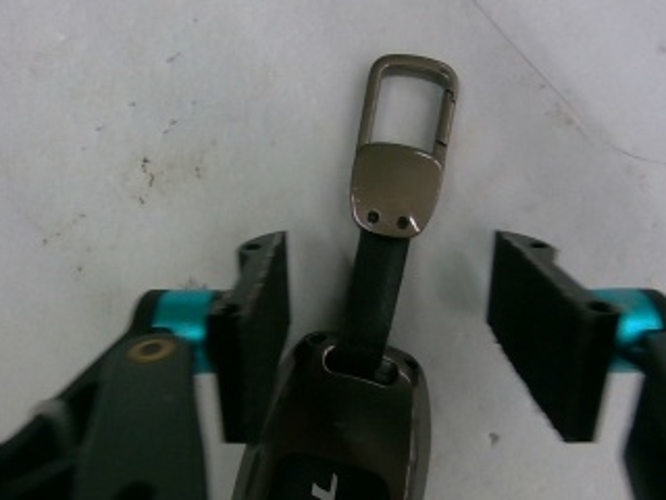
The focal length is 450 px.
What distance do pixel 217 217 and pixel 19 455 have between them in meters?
0.067

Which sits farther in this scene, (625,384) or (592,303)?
(625,384)

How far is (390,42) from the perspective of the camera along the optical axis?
0.110 metres

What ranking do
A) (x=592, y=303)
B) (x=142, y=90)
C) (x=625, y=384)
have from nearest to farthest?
(x=592, y=303)
(x=625, y=384)
(x=142, y=90)

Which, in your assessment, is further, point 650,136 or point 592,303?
point 650,136

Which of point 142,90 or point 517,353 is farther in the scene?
point 142,90

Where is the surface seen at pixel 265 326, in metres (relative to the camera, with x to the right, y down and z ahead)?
(-0.012, 0.013, 0.079)

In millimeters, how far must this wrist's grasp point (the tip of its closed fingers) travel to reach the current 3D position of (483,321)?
28

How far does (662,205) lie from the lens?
0.106 m

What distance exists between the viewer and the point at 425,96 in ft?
0.352

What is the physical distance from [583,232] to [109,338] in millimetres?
121

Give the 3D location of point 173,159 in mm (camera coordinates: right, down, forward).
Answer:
(-40, -23, 114)

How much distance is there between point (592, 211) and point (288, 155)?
7.5 centimetres

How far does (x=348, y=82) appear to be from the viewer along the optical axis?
0.111 meters

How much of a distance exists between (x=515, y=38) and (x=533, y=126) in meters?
0.022

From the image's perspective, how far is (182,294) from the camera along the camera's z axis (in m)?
0.077

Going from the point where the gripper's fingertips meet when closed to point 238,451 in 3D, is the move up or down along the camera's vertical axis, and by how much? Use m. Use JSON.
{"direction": "down", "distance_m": 0.037}

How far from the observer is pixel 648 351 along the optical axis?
6.3 cm

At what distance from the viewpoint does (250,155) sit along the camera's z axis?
0.371ft

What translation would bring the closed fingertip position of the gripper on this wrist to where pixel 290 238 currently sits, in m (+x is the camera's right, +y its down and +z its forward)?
(-0.022, -0.009, 0.001)

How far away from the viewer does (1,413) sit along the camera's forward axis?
0.395 ft

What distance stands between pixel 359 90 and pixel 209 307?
67 millimetres

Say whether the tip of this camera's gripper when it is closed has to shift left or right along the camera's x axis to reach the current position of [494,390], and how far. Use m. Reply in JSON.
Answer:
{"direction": "right", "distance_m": 0.028}

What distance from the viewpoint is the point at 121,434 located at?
0.162 ft

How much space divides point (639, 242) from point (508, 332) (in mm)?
49

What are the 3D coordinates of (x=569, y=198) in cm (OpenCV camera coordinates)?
(5.7, -1.2, 10.8)

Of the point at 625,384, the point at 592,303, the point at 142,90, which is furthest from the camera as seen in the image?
the point at 142,90
